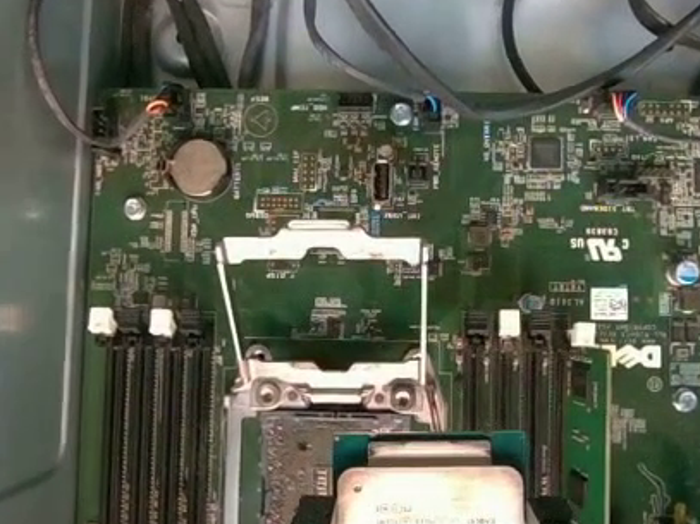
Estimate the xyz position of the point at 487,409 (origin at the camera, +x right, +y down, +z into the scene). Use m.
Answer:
(0.047, 0.051, 0.232)

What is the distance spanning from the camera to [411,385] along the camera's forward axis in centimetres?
23.0

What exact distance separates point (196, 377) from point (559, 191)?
0.468 ft

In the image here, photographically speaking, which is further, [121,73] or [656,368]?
[121,73]

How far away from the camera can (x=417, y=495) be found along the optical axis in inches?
5.96

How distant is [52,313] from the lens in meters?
0.23

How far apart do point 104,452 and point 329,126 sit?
0.455ft

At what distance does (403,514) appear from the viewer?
150 mm

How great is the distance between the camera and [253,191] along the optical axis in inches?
9.70

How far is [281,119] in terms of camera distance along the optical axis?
24.7cm

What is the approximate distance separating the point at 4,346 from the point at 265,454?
89 mm

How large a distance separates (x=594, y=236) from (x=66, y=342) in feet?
0.61

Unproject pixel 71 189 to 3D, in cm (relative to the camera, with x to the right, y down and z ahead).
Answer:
(-9.7, -2.5, 24.3)

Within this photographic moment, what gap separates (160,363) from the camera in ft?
0.79

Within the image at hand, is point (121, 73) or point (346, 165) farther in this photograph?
point (121, 73)

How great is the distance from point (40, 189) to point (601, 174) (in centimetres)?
18.8

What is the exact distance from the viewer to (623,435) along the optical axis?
0.755ft

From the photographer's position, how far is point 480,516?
148mm

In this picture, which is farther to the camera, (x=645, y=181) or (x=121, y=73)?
(x=121, y=73)

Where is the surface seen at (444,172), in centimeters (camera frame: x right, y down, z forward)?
(3.4, -3.2, 24.1)

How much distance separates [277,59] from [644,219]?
14.9 cm
